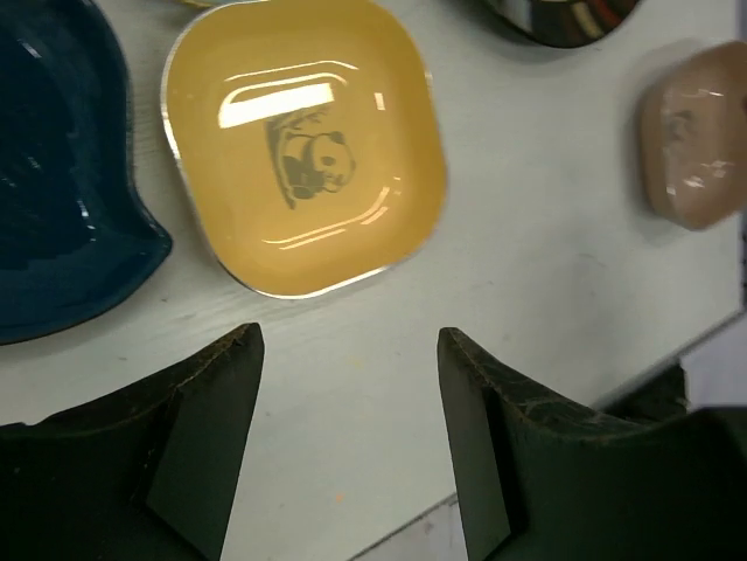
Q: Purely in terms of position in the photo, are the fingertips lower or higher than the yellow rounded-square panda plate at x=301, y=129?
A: Lower
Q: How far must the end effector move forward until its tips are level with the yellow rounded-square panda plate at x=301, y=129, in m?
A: 0.154 m
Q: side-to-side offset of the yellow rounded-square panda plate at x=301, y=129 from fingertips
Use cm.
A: Left 3.2 cm
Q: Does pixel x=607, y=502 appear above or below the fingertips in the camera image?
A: Below
